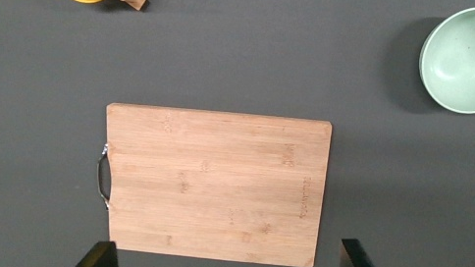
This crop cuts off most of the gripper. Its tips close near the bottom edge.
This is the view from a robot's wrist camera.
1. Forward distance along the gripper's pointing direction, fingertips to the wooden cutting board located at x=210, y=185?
approx. 410 millimetres
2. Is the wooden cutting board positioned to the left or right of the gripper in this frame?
left
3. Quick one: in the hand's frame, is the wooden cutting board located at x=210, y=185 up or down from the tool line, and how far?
71 millimetres down
